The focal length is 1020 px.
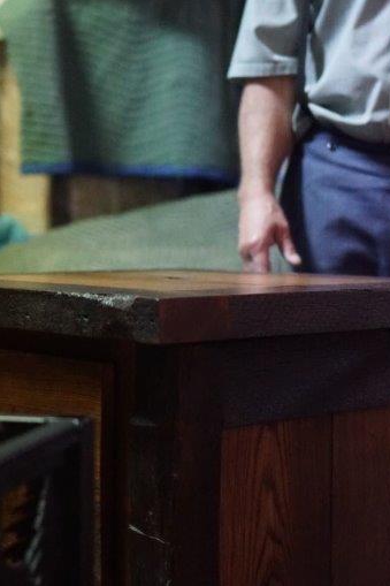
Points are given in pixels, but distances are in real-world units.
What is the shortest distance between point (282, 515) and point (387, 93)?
0.54m

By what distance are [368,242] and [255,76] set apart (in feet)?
0.83

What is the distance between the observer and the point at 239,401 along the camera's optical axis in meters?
0.78

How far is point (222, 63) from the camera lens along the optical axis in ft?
6.99

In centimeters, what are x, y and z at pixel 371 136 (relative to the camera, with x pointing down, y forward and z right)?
(-18, 119, 21)

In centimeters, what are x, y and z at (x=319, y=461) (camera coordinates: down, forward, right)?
(14, 85, 10)

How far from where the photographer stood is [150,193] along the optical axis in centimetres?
215

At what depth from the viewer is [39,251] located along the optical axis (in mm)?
1800

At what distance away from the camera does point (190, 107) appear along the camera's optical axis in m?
2.06

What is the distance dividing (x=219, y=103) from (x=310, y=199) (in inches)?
35.2

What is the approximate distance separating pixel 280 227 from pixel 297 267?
0.21ft

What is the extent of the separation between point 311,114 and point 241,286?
459 mm

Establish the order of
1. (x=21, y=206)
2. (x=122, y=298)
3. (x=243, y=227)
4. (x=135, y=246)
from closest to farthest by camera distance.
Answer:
(x=122, y=298) < (x=243, y=227) < (x=135, y=246) < (x=21, y=206)

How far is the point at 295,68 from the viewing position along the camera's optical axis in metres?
1.26

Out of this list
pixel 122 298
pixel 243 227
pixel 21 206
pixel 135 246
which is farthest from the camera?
pixel 21 206

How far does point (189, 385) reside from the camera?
731 millimetres

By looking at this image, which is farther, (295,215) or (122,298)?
(295,215)

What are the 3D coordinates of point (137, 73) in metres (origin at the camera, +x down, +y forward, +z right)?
(-0.46, 2.09, -0.12)

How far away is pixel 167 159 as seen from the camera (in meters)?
2.07

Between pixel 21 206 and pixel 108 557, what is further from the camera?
pixel 21 206

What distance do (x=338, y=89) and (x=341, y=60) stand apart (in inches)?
1.4

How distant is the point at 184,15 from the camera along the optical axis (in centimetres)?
208
